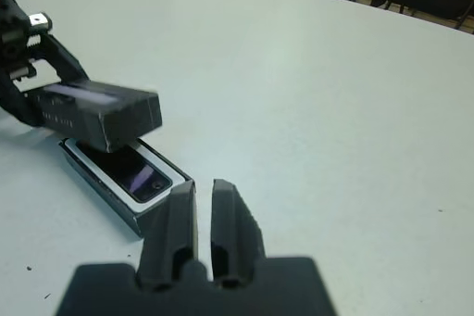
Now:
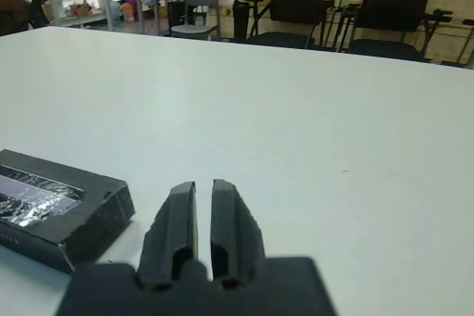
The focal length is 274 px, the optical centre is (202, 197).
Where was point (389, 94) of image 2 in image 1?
out of view
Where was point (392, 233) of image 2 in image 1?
[457, 299]
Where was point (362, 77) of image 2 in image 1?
out of view
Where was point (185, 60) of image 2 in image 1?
[303, 23]
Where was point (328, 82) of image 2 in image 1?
[468, 82]
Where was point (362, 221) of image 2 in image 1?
[429, 274]
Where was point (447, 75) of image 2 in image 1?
out of view
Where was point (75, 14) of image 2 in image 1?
out of view
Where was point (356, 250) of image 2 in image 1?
[406, 304]
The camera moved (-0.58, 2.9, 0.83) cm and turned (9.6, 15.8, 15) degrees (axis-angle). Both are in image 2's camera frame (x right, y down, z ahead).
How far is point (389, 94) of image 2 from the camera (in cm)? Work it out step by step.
Match in image 1: out of view, so can't triangulate
Estimated depth ≈ 36.3 cm
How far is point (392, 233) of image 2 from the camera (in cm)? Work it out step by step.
Match in image 1: (457, 299)
Lens distortion: too large to triangulate
Estimated depth ≈ 16.9 cm
